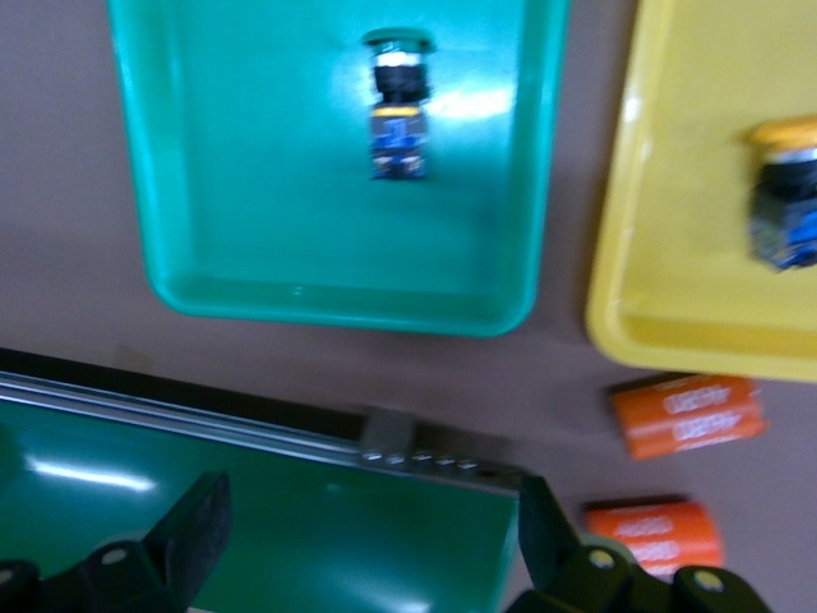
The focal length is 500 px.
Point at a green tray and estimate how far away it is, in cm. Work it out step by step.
Pixel: (268, 222)
Opposite edges: (133, 167), (548, 167)
Span in pixels = 548 - 133 = 415 px
Actual span ~ 25.0 cm
Depth = focal length * actual span / span in pixels = 500 * 25.0 / 415 = 30.1 cm
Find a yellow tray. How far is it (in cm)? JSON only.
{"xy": [682, 296], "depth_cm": 31.7}
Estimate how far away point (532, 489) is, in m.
0.14
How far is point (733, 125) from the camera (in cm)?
28.0
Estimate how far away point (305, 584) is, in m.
0.34
